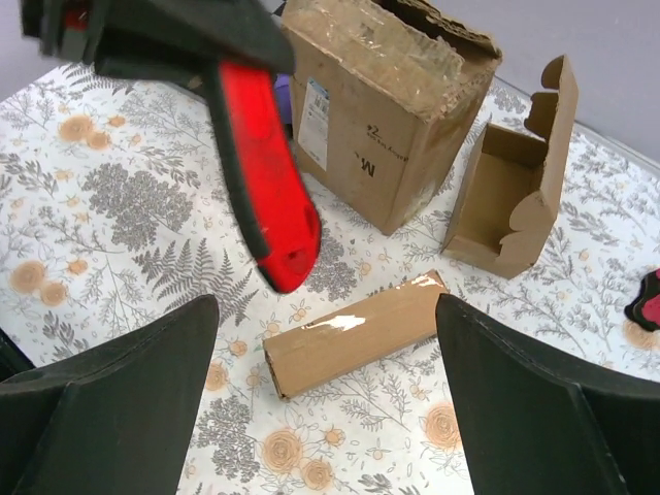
Prompt: How far from the camera would you say point (353, 353) is in centimeters?
Response: 36.1

Prompt: At what distance from the camera does point (309, 435) appear in centimeters?
Response: 41.8

Prompt: camera to point (565, 64) distance pls
Answer in centimeters.
Response: 40.7

Prompt: How much larger is the depth of point (413, 374) than that of point (193, 55) in centimeters?
Response: 27.3

Prompt: What's the depth to point (605, 138) in centimeters?
Response: 60.3

Prompt: Point (452, 333) is how far from the camera in centimeters?
Response: 13.2

Prompt: How far is point (452, 333) away from point (565, 64) in centimeters?
Response: 40.3

Prompt: distance point (353, 353) and point (193, 55)
Answer in centimeters.
Response: 26.8

